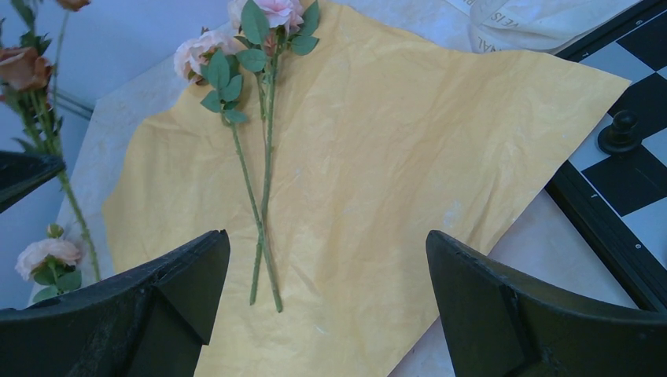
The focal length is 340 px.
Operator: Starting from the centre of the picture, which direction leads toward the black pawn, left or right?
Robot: right
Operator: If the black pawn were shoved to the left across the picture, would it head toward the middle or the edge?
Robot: the middle
